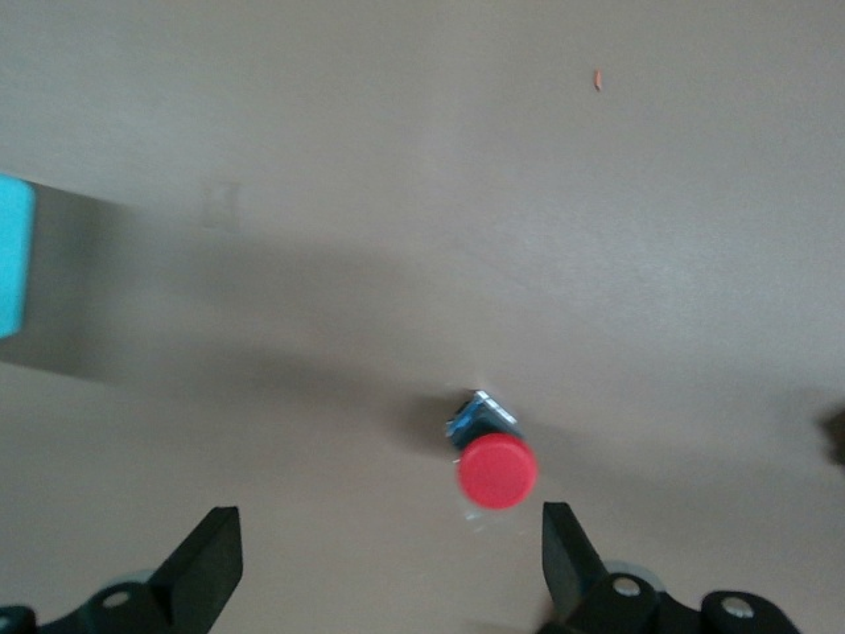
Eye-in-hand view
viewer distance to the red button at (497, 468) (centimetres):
24.9
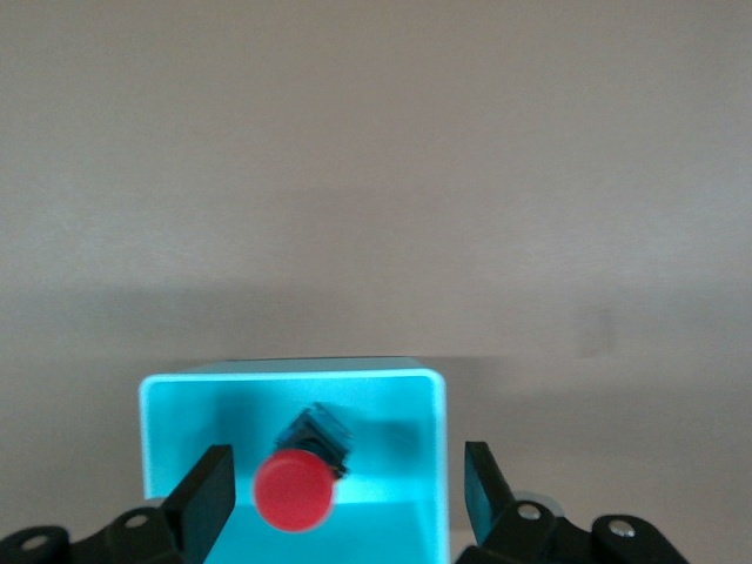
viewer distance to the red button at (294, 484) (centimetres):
20.5
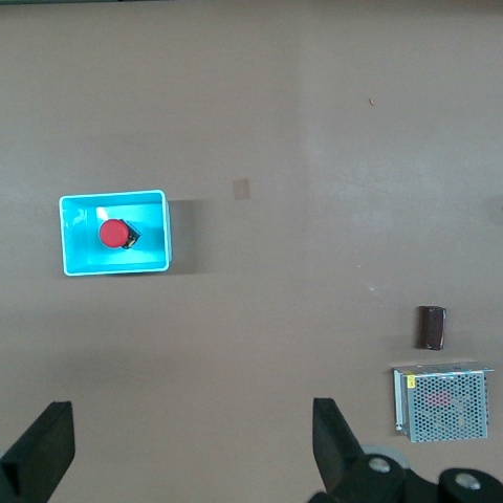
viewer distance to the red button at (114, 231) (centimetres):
53.5
